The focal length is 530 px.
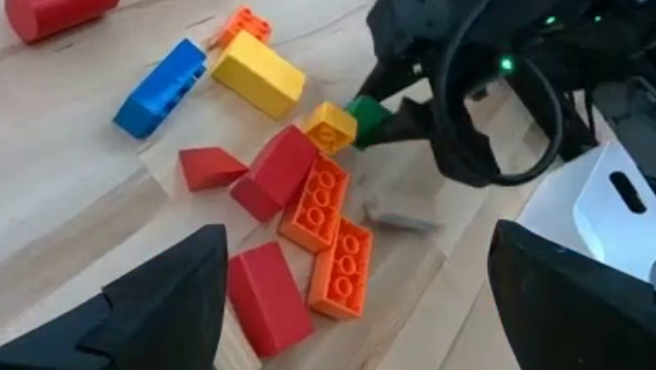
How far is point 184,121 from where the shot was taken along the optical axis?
354 mm

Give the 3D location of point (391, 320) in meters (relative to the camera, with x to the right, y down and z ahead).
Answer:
(0.047, 0.101, 0.406)

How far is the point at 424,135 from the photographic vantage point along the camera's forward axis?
1.215 feet

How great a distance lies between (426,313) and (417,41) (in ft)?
0.72

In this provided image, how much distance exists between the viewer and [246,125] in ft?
1.27

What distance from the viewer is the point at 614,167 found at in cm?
61.1

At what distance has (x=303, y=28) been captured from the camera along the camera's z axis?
1.527 ft

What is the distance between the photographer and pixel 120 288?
0.08m

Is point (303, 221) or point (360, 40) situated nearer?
point (303, 221)

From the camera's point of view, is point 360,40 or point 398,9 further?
point 360,40

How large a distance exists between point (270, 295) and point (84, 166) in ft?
0.43

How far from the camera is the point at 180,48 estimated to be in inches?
13.14

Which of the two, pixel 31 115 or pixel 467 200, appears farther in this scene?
pixel 467 200

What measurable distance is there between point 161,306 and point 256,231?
11.36 inches

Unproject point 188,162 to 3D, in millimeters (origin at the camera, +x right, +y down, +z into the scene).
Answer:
(-90, -14, 340)

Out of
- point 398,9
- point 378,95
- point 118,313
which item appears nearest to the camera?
point 118,313

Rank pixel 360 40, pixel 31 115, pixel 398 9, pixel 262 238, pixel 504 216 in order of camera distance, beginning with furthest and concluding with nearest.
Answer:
pixel 504 216 → pixel 360 40 → pixel 262 238 → pixel 398 9 → pixel 31 115

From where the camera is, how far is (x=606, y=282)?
0.257ft

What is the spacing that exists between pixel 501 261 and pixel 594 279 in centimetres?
2.3

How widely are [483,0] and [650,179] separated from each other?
497 millimetres

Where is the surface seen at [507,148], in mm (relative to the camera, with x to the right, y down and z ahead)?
(204, -42, 608)

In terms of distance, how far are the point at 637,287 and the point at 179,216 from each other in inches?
11.22

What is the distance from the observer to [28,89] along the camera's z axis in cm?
29.6
